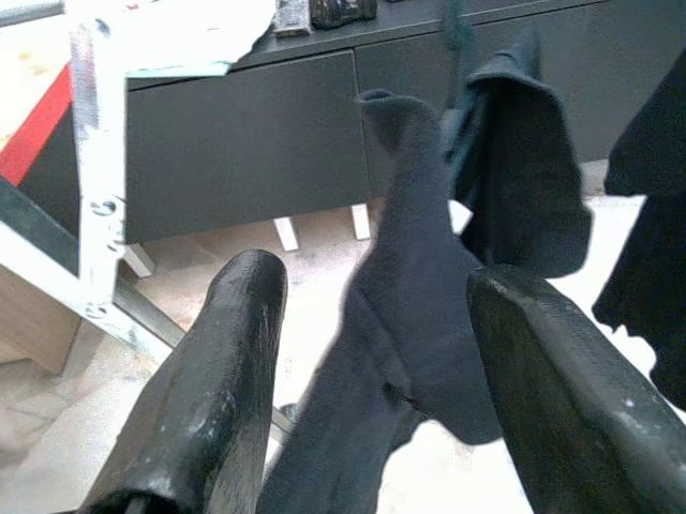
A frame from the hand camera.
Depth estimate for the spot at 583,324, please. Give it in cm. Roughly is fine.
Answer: 7 cm.
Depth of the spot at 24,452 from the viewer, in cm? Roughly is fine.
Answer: 88 cm.
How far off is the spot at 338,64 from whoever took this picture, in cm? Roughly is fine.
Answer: 68 cm.
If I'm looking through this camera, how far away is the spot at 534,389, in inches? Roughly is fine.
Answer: 3 in.
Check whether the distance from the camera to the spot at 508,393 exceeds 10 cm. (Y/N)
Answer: N.
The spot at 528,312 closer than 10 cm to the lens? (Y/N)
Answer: Y.
